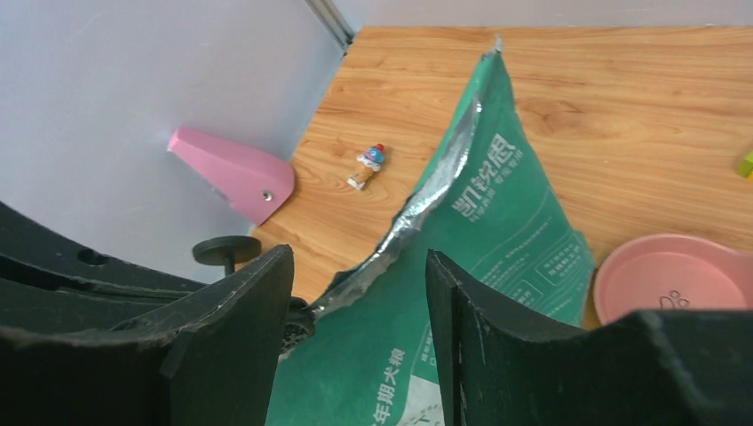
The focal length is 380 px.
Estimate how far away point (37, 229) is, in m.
0.126
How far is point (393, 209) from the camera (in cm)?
57.9
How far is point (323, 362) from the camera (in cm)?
16.8
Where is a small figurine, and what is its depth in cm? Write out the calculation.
Location: (369, 159)
Opposite edges: (349, 184), (383, 146)
Size in the image = √((383 - 349)² + (184 - 146)²) = 51 px
Physical size ≈ 8.0 cm
Depth = focal length × physical size / size in the image = 380 × 8.0 / 51 = 59.6 cm
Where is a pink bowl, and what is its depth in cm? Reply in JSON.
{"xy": [673, 271], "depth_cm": 36.6}
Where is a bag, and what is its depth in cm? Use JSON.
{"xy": [356, 379], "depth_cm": 17.8}
